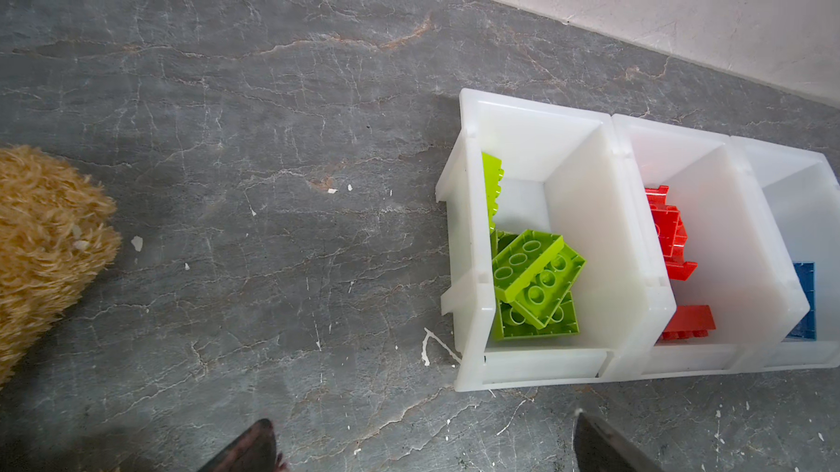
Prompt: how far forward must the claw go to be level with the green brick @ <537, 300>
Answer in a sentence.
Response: Along where the gripper points, the separation between its tips and the green brick @ <537, 300> is 5.0 in.

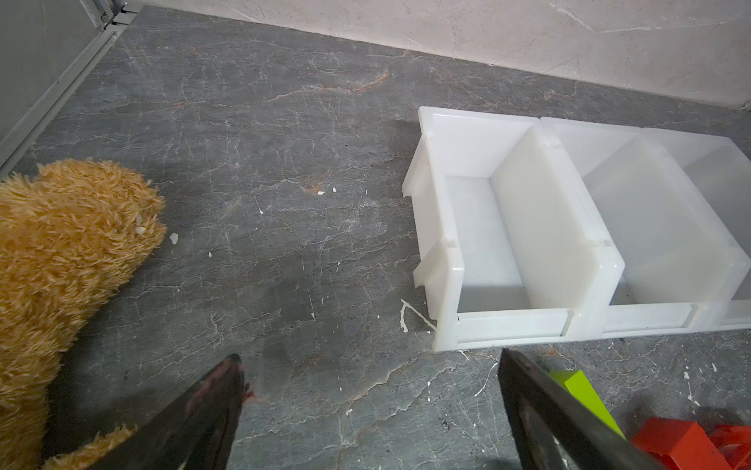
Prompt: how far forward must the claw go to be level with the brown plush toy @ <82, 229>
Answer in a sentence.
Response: Along where the gripper points, the separation between its tips and the brown plush toy @ <82, 229> is 2.4 in.

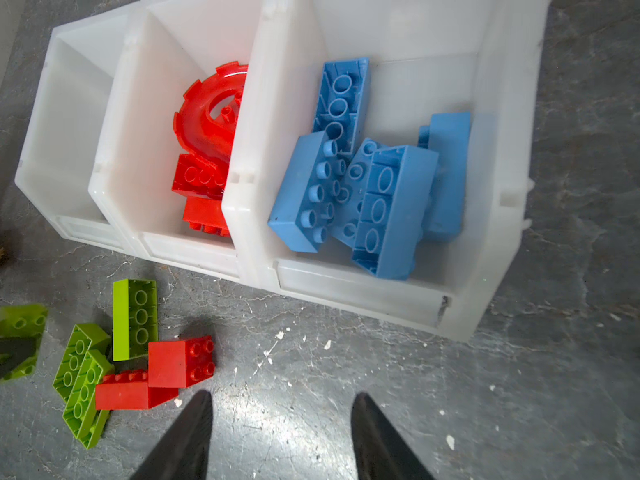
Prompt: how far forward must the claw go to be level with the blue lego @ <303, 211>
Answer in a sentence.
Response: Along where the gripper points, the separation between its tips and the blue lego @ <303, 211> is 3.1 in.

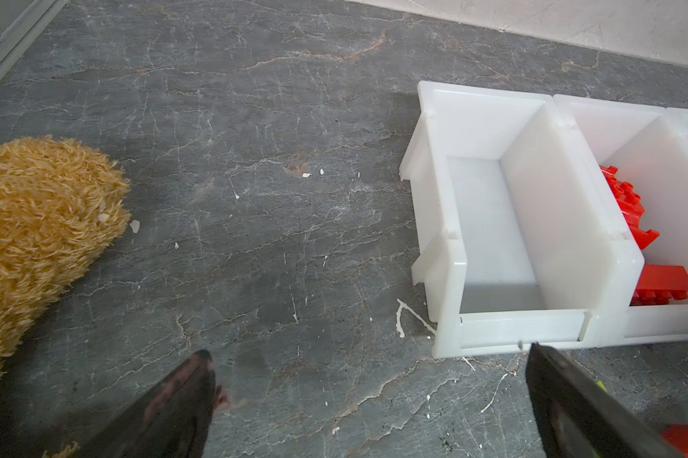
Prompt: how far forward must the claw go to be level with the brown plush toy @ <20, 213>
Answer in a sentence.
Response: Along where the gripper points, the separation between its tips and the brown plush toy @ <20, 213> is 2.6 in.

